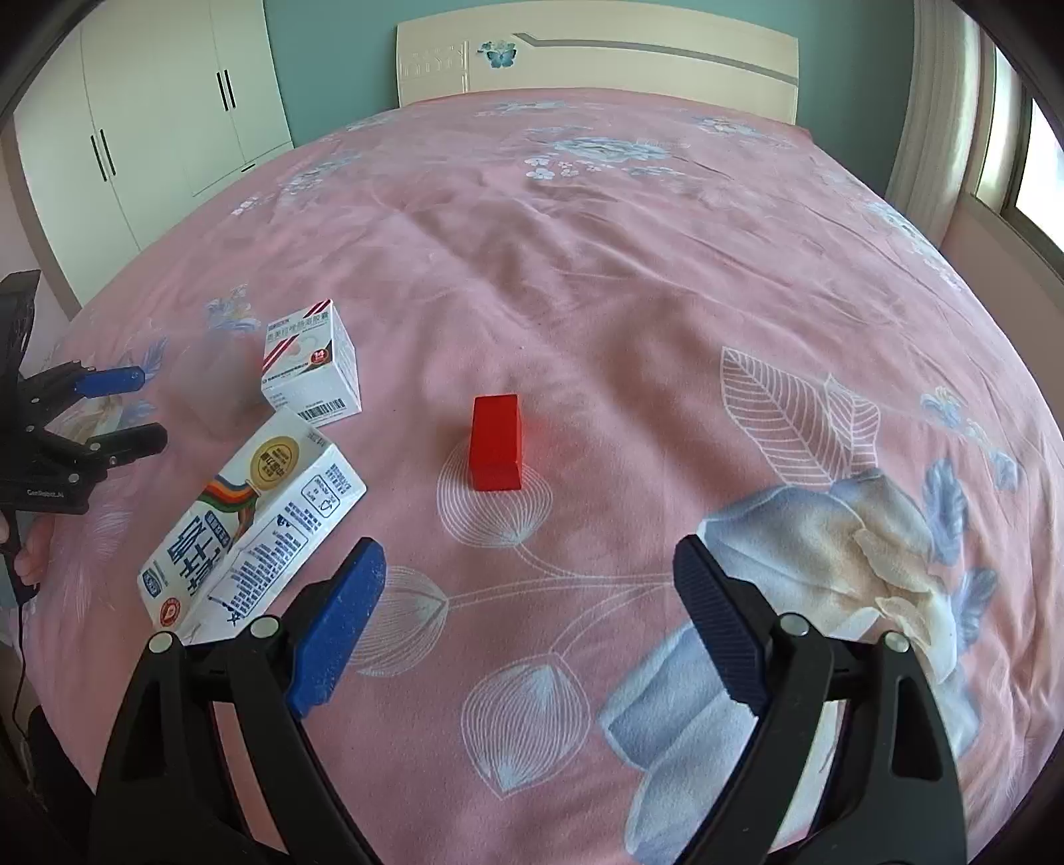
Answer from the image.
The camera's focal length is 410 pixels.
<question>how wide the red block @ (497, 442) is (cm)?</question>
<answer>Something like 2.2 centimeters.</answer>
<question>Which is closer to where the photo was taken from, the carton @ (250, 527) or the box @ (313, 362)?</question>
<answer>Closer: the carton</answer>
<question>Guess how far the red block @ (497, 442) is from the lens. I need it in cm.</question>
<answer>The depth is 16.9 centimeters.</answer>
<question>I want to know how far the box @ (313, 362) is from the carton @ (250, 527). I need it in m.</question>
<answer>Roughly 0.088 meters.</answer>
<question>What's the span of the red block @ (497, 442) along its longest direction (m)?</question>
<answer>Estimated 0.044 meters.</answer>
